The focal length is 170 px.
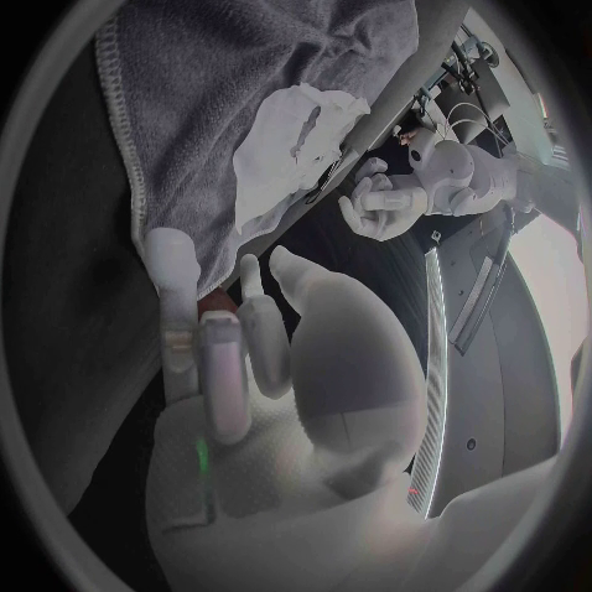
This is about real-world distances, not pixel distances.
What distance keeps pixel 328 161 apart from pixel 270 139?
0.187 metres

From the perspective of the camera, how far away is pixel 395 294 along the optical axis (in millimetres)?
1274

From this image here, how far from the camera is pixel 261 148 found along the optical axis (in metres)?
0.100

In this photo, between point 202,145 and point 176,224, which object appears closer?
point 202,145

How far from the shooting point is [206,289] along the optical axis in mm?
163

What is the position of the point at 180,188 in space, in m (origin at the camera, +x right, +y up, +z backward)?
(-0.055, 0.042, -0.062)

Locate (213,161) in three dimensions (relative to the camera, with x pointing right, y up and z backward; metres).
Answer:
(-0.046, 0.061, -0.075)

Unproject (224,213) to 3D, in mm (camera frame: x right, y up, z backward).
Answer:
(-57, 54, -121)

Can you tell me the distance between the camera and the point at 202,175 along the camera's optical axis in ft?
0.248

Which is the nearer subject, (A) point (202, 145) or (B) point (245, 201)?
(A) point (202, 145)

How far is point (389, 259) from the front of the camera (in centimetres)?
138.3

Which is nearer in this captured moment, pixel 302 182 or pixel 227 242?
pixel 227 242

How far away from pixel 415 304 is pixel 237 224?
1805mm

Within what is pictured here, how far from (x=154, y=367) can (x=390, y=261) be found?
164.8 centimetres

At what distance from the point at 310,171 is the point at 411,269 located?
1.905 meters

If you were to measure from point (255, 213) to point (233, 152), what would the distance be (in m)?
0.085

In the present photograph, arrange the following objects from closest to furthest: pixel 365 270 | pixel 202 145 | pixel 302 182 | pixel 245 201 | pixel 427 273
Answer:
1. pixel 202 145
2. pixel 245 201
3. pixel 302 182
4. pixel 365 270
5. pixel 427 273

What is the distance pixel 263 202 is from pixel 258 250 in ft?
0.539

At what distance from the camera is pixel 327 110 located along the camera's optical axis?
0.398 ft

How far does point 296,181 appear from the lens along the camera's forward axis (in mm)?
200

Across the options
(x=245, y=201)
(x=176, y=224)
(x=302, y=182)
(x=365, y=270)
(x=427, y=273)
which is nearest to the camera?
(x=176, y=224)

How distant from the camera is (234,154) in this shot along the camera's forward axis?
8.5 centimetres

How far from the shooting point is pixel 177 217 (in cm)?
7.9
